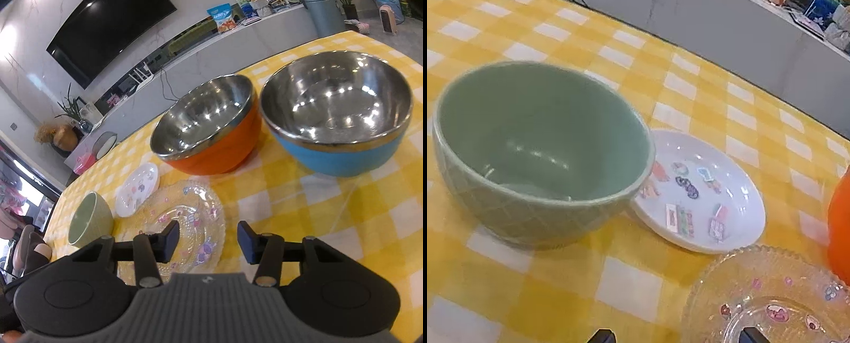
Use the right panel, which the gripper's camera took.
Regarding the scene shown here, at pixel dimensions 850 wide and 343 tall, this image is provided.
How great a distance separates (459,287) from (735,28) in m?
1.47

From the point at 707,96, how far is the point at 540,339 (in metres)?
0.27

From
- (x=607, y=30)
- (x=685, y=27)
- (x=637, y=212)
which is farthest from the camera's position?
(x=685, y=27)

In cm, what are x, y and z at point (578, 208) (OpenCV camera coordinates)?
(-2.1, 1.3, 14.5)

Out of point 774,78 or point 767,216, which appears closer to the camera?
point 767,216

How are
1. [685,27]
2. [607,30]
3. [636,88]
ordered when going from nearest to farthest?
1. [636,88]
2. [607,30]
3. [685,27]

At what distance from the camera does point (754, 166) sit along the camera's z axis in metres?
0.31

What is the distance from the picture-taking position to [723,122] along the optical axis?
344 mm

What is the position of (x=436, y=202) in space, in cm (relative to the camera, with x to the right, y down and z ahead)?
(-9.4, 1.2, 18.0)

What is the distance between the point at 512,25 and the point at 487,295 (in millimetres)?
253

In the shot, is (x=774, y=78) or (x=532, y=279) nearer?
(x=532, y=279)

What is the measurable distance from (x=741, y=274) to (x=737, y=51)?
1.41 meters

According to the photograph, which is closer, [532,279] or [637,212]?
[532,279]

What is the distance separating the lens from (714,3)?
1.41 metres

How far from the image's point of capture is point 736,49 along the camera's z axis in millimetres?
1496

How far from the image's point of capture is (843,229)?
0.767 ft

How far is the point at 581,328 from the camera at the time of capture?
163mm

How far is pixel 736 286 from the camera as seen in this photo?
20.7 cm

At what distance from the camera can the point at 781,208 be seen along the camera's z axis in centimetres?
28.8

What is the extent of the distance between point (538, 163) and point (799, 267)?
6.24 inches

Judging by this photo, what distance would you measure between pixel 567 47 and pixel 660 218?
0.19 meters

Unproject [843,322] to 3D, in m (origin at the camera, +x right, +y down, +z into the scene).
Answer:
(0.119, 0.086, 0.214)

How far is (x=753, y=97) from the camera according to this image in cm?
41.5
